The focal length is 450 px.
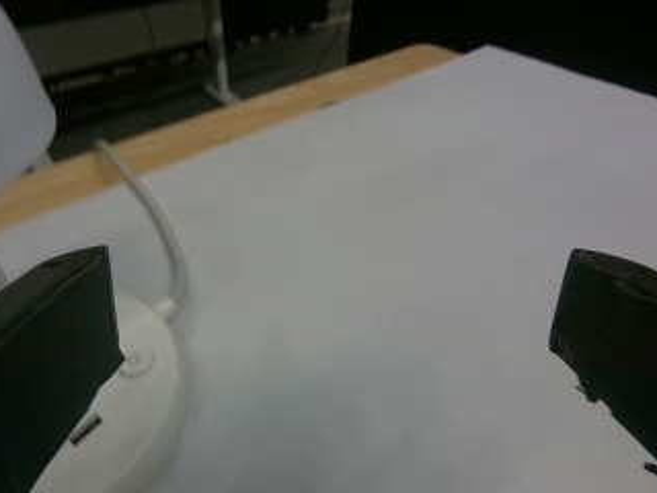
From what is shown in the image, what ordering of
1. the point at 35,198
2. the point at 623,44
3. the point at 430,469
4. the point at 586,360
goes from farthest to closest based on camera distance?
1. the point at 623,44
2. the point at 35,198
3. the point at 430,469
4. the point at 586,360

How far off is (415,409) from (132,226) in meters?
0.22

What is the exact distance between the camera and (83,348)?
2.90 inches

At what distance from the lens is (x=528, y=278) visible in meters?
0.29

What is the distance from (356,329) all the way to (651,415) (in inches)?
7.27

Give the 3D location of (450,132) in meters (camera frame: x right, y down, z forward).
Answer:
(0.111, -0.105, 0.420)

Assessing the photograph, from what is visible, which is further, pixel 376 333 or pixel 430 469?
pixel 376 333

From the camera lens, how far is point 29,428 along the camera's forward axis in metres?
0.06

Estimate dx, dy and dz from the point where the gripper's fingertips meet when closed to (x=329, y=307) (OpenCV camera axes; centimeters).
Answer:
(0.0, 2.8, 14.8)

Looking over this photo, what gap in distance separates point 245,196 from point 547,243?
0.21 metres

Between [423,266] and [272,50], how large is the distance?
2064 millimetres

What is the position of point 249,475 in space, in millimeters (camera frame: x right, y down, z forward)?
(-35, 100, 191)

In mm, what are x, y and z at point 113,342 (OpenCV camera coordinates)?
(-42, 19, 83)

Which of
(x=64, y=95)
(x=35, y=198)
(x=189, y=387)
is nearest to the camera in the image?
(x=189, y=387)

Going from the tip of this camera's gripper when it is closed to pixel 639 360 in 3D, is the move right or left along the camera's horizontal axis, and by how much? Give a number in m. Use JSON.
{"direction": "right", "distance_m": 0.048}

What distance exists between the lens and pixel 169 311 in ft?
0.75

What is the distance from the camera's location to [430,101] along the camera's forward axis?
46.5 cm

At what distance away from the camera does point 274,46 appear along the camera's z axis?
2122mm

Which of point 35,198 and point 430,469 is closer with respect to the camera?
point 430,469

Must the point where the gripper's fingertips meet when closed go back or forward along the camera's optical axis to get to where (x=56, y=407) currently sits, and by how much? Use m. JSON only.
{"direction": "back", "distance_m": 0.047}

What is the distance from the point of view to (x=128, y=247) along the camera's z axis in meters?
0.29

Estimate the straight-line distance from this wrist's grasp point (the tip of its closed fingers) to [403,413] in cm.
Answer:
13.1

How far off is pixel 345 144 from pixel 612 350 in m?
0.34

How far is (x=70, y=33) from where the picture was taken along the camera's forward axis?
1.47 metres

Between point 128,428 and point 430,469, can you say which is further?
point 430,469

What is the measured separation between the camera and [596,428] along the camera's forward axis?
0.22 metres

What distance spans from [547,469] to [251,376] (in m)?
0.14
